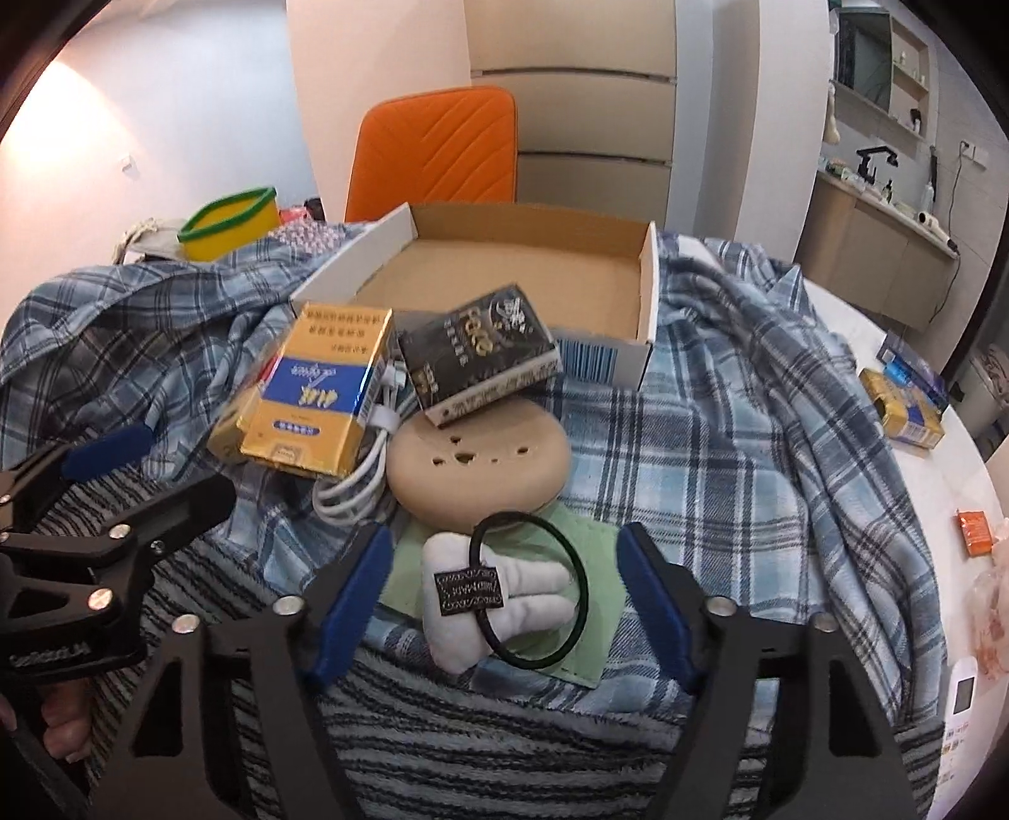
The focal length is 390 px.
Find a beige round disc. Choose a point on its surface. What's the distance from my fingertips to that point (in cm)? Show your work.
Where the fingertips would meet: pixel (507, 532), depth ≈ 12.9 cm
Beige round disc: pixel (506, 456), depth ≈ 15.9 cm
Forward = object depth - fingertip depth = 15.9 - 12.9 = 3.0 cm
Right of the fingertips ≈ 0.0 cm
Down from the fingertips ≈ -2.4 cm
Straight-line distance = √(forward² + right² + down²) = √(3.0² + 0.0² + (-2.4)²) = 3.8 cm
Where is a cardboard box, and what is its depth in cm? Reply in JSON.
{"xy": [586, 272], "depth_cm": 29.8}
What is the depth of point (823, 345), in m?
0.200
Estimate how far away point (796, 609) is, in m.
0.114
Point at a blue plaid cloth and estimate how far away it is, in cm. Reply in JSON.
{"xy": [751, 456], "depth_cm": 16.4}
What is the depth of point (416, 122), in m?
0.512
